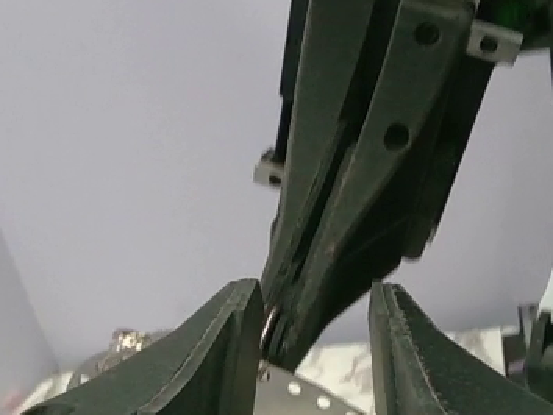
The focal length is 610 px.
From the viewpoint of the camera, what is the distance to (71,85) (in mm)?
873

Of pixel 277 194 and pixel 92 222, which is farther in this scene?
pixel 92 222

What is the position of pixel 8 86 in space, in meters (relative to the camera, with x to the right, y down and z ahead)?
(-0.373, -0.169, 0.901)

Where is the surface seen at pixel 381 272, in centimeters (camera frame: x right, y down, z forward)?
(4.0, 2.5, 22.9)

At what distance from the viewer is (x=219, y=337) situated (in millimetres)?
110

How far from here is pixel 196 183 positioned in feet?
2.86

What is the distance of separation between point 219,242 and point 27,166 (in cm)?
30.7

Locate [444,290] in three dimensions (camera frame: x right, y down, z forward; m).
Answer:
(0.230, 0.114, 0.818)

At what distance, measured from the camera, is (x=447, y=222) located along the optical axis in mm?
785

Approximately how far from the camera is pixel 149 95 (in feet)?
2.77

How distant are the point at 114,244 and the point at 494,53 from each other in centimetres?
81.5

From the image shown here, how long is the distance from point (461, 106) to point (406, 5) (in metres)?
0.05

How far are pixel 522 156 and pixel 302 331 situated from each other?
2.059ft

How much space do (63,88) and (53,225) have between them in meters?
0.21

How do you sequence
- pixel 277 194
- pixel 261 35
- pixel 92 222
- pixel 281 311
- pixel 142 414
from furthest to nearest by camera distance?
pixel 92 222
pixel 277 194
pixel 261 35
pixel 281 311
pixel 142 414

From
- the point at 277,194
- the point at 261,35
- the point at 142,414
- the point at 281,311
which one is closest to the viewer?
the point at 142,414

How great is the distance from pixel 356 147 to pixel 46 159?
0.81 metres

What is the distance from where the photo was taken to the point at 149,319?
971 mm

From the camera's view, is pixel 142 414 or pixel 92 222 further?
pixel 92 222

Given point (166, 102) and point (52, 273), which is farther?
point (52, 273)

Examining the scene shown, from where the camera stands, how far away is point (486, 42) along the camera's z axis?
0.20 meters

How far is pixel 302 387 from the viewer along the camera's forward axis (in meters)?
0.18

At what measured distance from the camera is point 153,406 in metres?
0.08
